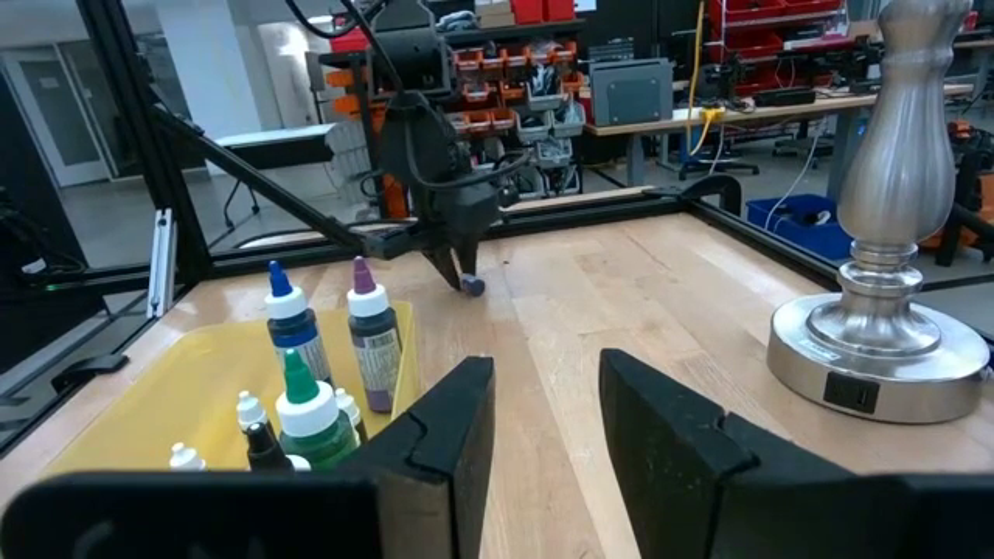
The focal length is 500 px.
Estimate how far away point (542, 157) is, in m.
2.336
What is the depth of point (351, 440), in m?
0.257
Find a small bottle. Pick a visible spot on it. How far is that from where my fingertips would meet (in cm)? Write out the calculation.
Where the fingertips would meet: at (548, 367), depth ≈ 10.9 cm
Small bottle: at (370, 312), depth ≈ 34.9 cm
Ahead = object depth - fingertip depth = 34.9 - 10.9 = 24.0 cm
Right of the fingertips ≈ -10.1 cm
Down from the fingertips ≈ 0.3 cm
Straight-line distance = √(ahead² + right² + down²) = √(24.0² + (-10.1)² + 0.3²) = 26.0 cm
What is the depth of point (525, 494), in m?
0.294
